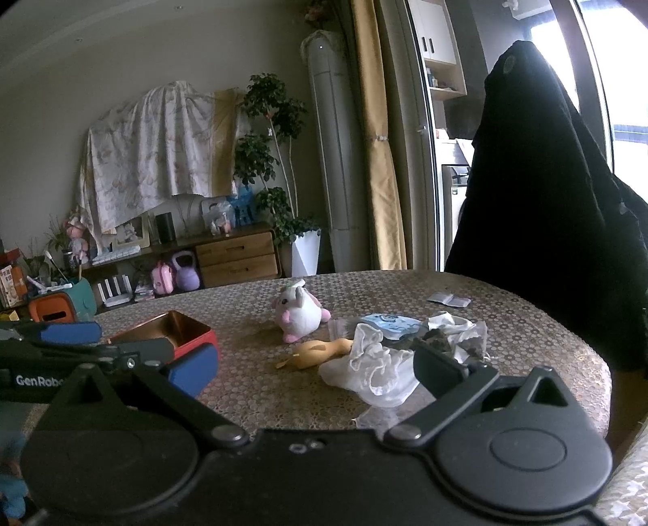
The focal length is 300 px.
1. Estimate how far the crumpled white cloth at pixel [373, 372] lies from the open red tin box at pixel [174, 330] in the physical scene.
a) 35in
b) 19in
b
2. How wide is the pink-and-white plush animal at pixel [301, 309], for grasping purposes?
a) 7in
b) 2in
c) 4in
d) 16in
c
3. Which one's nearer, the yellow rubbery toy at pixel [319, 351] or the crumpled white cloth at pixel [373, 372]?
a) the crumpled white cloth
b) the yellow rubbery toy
a
